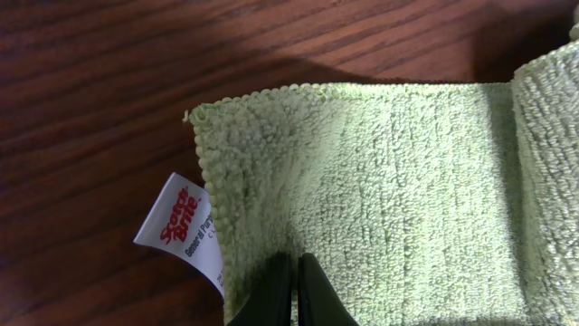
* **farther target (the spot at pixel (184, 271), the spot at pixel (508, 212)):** the spot at pixel (508, 212)
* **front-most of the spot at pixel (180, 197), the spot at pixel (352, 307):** the spot at pixel (180, 197)
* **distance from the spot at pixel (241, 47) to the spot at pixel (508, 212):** 4.9 inches
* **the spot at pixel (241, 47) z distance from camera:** 3.7 inches
